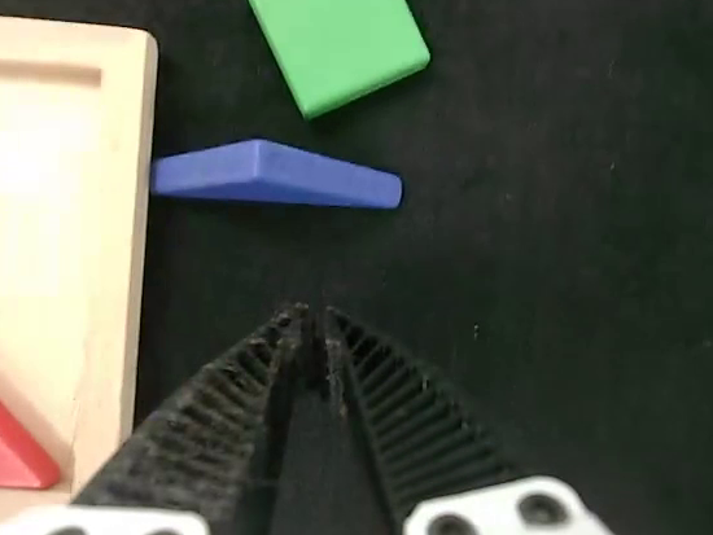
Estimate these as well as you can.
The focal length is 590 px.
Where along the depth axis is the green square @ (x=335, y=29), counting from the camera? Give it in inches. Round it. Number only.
6
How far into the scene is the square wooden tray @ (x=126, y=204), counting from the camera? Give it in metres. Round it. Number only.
0.15
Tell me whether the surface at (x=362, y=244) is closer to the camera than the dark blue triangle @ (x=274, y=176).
no
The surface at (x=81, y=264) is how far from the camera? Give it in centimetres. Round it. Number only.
15
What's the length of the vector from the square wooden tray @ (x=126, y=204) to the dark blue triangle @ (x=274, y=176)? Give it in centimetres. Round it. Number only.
4
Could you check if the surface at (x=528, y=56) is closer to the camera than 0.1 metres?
no
